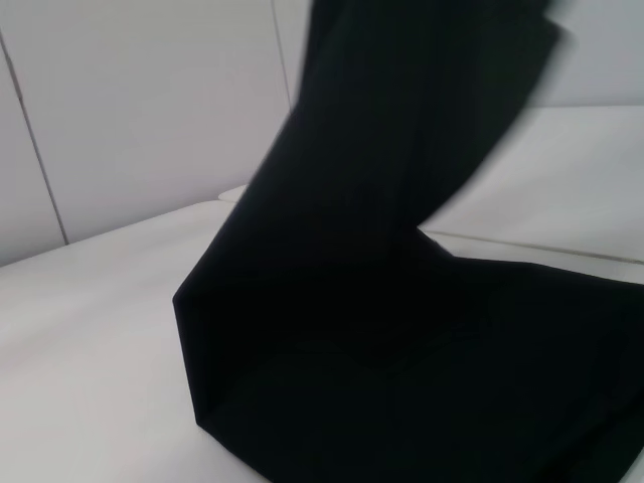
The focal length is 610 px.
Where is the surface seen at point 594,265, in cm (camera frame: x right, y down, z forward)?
(19.4, 1.6, 44.8)

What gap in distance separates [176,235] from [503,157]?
0.437 meters

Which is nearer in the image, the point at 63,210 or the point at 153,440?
the point at 153,440

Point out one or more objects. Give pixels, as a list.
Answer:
- shirt [404, 332]

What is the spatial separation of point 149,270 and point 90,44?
325 millimetres

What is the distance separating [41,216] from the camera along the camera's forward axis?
752 mm

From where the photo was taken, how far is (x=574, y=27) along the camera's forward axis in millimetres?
986

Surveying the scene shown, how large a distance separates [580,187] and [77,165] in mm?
591

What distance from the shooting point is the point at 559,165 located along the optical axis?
729 millimetres

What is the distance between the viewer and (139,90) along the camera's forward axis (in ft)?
2.639

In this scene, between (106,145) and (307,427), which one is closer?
(307,427)

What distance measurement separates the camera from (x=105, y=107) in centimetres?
77.9

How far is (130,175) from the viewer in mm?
818

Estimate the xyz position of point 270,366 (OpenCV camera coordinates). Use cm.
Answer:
(-3.6, 7.7, 38.2)

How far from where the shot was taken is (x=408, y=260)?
50.5 centimetres

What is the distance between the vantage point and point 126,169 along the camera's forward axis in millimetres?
814

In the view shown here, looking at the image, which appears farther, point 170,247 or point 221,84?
point 221,84

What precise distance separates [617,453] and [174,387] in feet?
0.810
